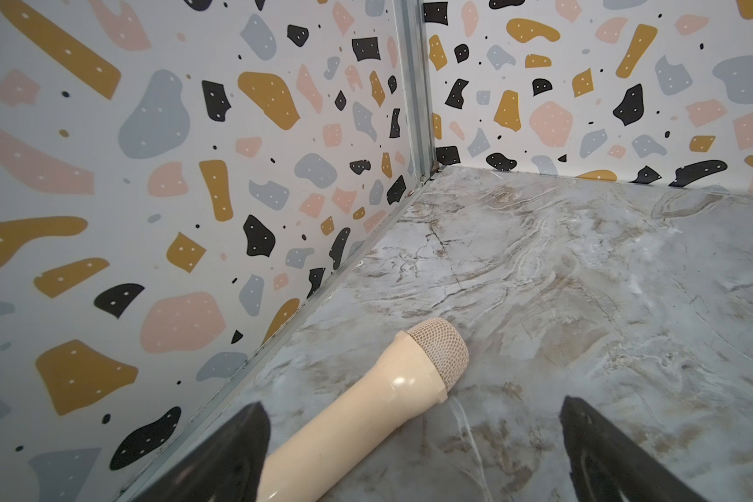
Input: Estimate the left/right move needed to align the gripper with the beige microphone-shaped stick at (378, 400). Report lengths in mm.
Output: left 22
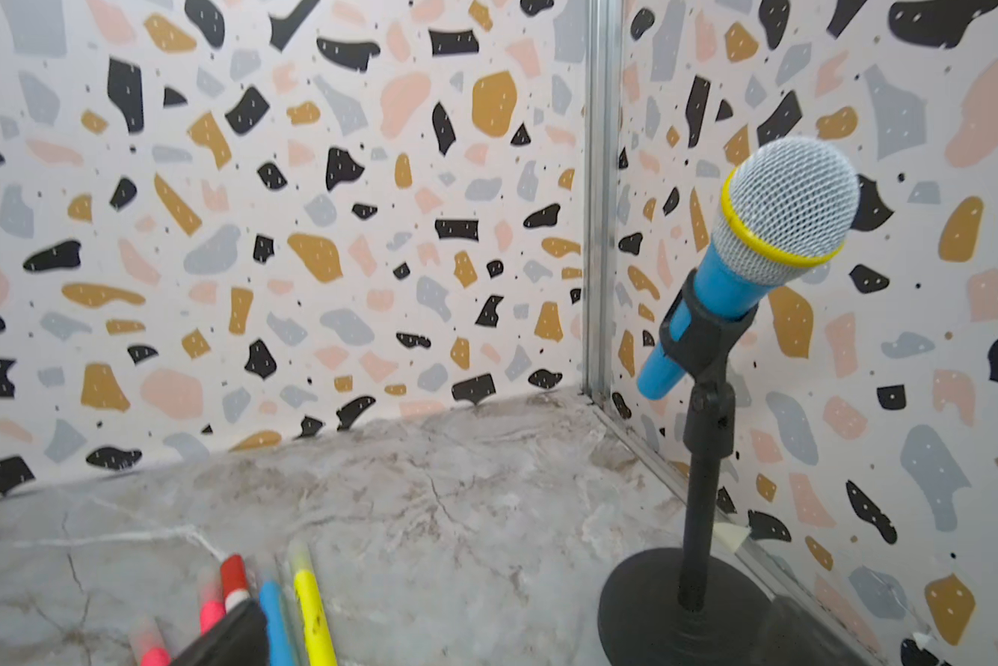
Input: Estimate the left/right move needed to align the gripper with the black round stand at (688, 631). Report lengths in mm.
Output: right 102
